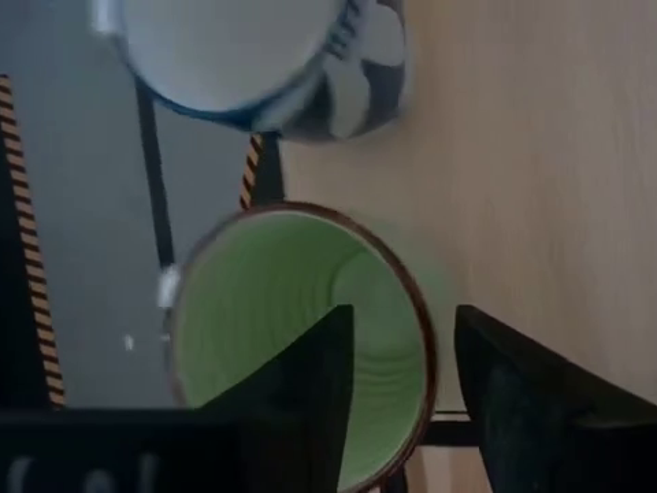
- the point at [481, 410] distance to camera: 0.09 m.
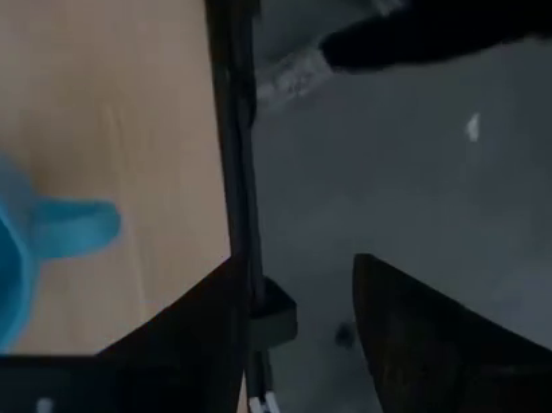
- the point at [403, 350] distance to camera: 0.08 m.
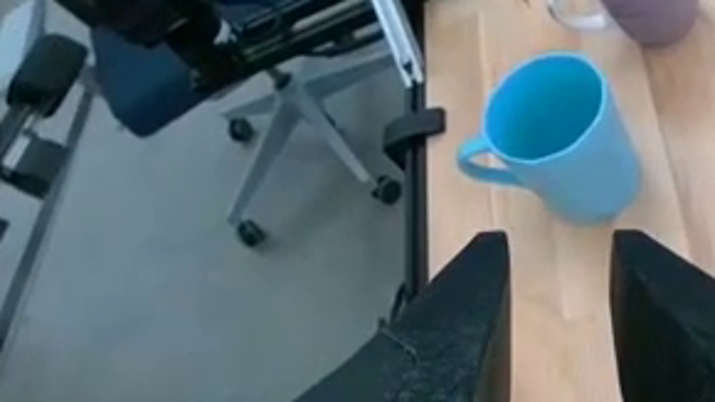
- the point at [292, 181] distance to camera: 2.10 m.
